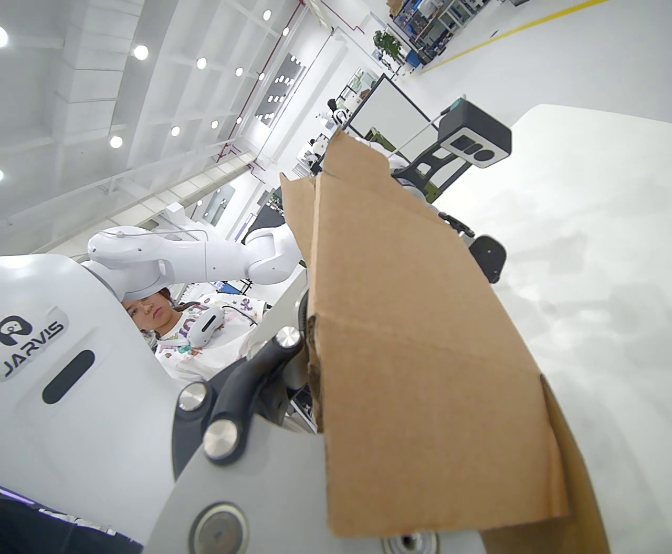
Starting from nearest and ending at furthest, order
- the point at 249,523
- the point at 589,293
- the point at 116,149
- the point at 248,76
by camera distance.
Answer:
the point at 249,523, the point at 589,293, the point at 116,149, the point at 248,76

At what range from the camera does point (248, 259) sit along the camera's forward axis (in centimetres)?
54.2

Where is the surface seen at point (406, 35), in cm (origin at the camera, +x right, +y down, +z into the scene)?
(111.9, -325.9, 341.6)

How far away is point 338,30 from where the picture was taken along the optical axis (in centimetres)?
456.1

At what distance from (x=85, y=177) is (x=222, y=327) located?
5.150 m

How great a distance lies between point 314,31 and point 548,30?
4992mm

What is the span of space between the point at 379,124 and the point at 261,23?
16.451 feet

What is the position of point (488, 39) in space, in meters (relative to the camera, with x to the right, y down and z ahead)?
(1.540, -2.136, 2.208)

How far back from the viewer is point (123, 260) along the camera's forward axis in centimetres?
43.6

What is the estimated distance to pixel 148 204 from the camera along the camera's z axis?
4959mm

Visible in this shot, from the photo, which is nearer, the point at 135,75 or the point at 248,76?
the point at 135,75

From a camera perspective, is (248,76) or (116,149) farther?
(248,76)

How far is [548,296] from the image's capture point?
0.880 ft

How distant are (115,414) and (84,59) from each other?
184.83 inches

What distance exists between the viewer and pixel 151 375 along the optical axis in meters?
0.373

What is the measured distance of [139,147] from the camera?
439.7cm

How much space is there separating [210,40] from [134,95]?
1572mm

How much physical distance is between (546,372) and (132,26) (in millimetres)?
5108

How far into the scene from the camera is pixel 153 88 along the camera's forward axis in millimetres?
3869

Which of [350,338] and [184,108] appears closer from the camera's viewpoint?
[350,338]

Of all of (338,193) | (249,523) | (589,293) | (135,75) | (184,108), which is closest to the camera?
(249,523)

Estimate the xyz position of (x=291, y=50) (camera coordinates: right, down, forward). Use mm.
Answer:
(-792, -4540, 5196)

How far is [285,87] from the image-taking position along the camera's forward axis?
5448 millimetres
